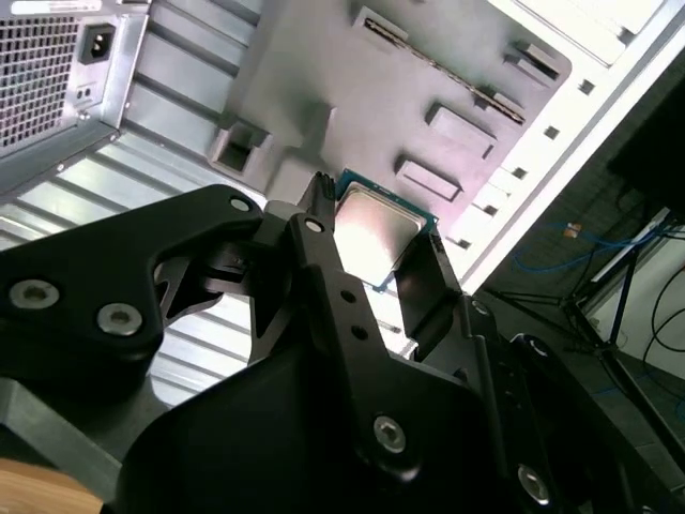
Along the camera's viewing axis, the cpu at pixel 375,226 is 15 cm out.
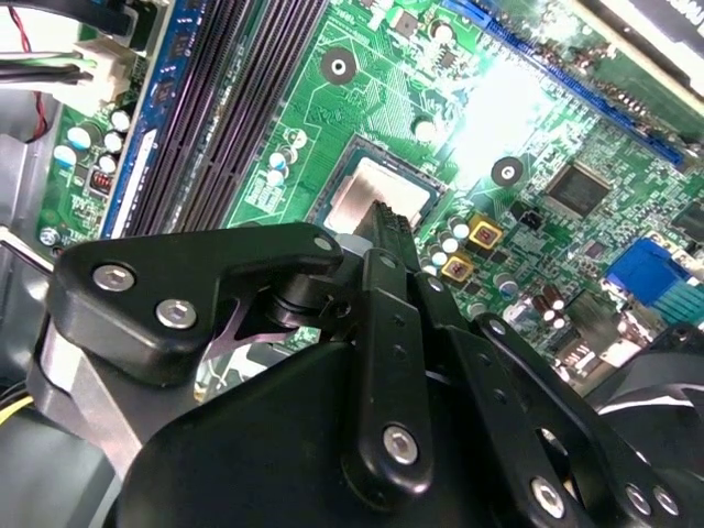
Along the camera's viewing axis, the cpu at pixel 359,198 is 17 cm out.
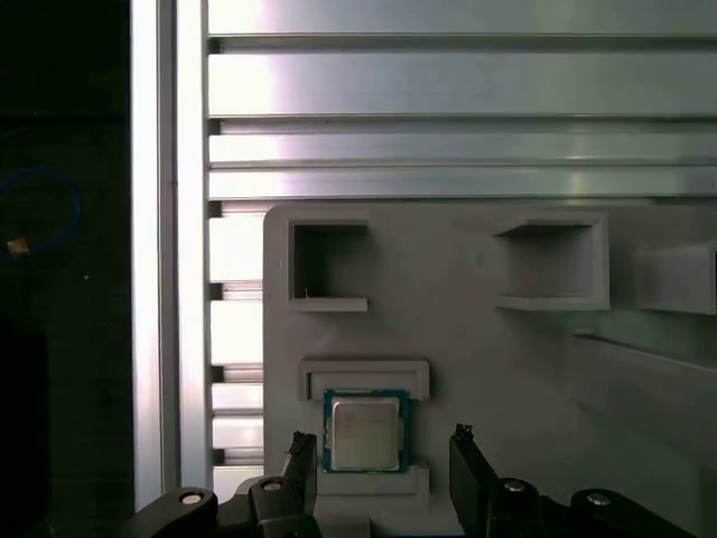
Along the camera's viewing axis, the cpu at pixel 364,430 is 19 cm out.
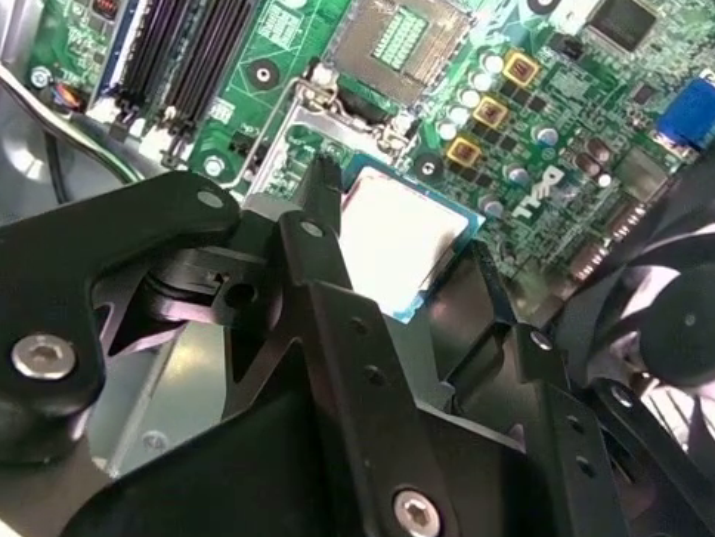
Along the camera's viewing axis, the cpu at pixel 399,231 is 15 cm out.
